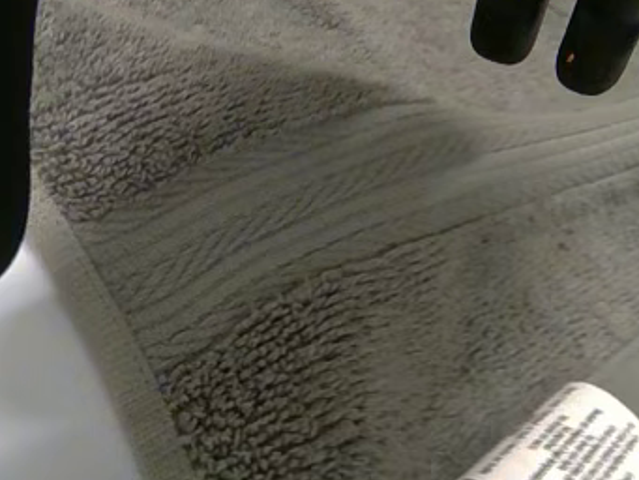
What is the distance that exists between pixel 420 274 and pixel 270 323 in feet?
0.155

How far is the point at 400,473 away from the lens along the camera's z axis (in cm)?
15.7

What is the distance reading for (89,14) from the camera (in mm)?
210

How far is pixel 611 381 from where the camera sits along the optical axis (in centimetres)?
19.9

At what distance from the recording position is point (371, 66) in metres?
0.245

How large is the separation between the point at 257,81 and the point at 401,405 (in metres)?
0.105

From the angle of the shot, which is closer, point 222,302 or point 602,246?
point 222,302

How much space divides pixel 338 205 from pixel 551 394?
2.85 inches

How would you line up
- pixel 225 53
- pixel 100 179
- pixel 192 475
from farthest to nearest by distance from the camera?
pixel 225 53, pixel 100 179, pixel 192 475

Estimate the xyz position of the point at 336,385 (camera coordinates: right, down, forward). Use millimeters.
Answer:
(4, 32, 163)

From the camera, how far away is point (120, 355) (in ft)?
0.492

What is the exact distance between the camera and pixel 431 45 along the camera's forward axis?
27.0 cm

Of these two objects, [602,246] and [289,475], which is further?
[602,246]

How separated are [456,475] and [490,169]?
0.106m

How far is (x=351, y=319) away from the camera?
17.5 centimetres

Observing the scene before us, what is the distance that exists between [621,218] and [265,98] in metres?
0.128

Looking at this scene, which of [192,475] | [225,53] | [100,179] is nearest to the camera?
[192,475]

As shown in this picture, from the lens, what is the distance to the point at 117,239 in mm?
169

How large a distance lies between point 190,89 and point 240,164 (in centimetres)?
2.8

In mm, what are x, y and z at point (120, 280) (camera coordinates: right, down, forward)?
(-44, 9, 162)

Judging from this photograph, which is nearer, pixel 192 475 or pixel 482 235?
pixel 192 475

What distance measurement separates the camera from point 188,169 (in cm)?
18.9

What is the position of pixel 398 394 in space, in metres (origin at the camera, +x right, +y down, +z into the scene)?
(0.018, 0.035, 0.168)
